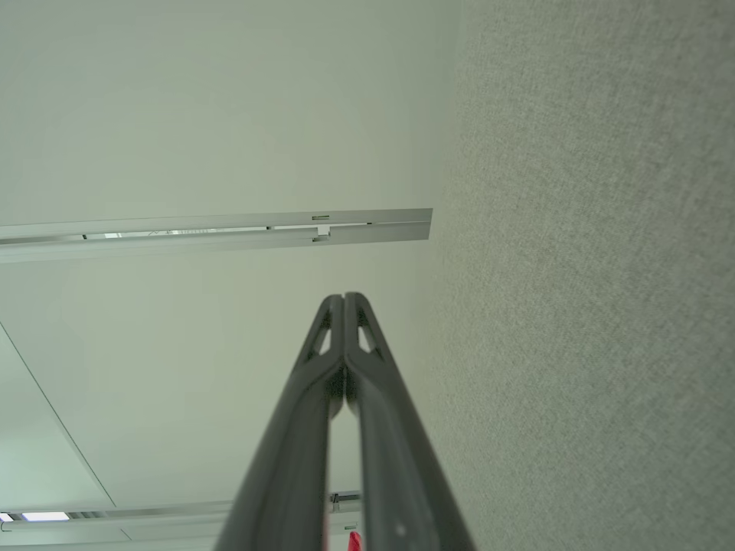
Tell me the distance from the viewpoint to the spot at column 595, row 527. 18.6 centimeters.
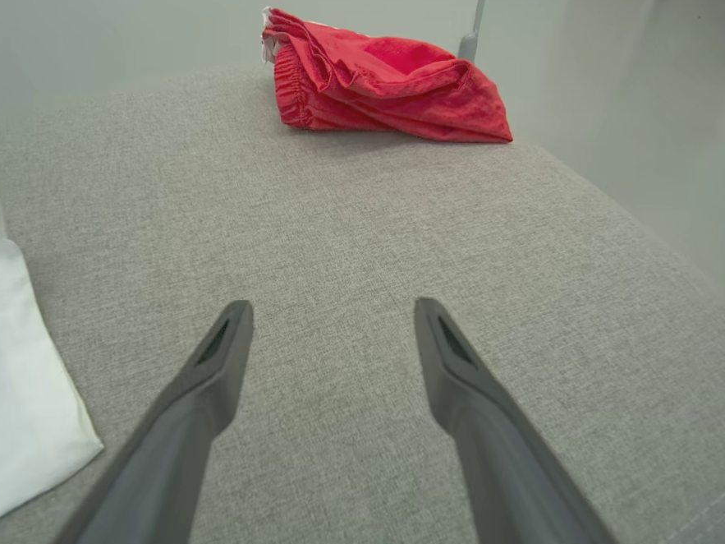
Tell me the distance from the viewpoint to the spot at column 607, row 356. 18.2 centimeters.
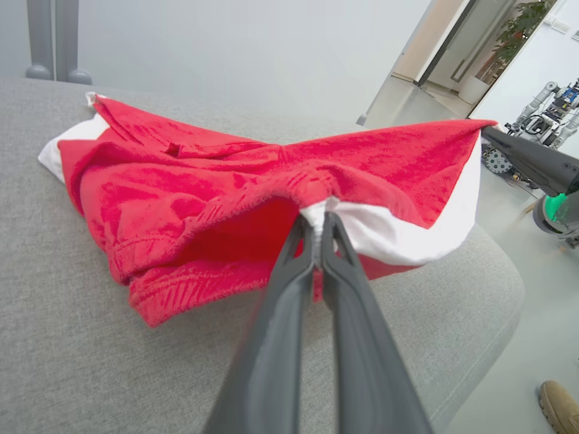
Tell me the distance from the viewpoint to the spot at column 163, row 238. 17.1 centimeters.
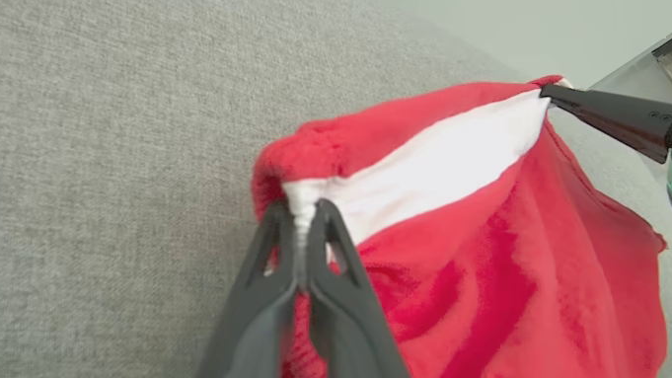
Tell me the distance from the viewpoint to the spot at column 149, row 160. 14.2 centimeters.
